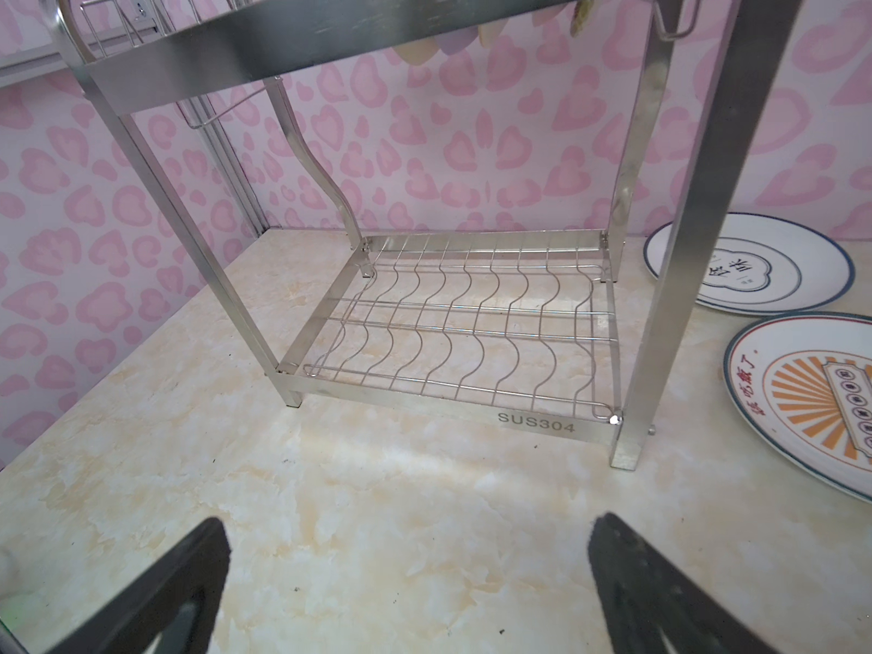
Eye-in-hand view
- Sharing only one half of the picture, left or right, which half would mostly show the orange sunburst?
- Right.
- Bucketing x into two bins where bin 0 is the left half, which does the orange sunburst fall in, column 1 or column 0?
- Column 1.
